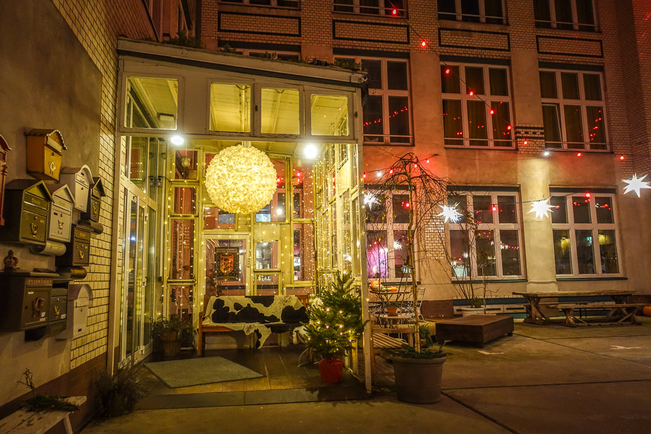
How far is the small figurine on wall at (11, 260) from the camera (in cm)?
273.4
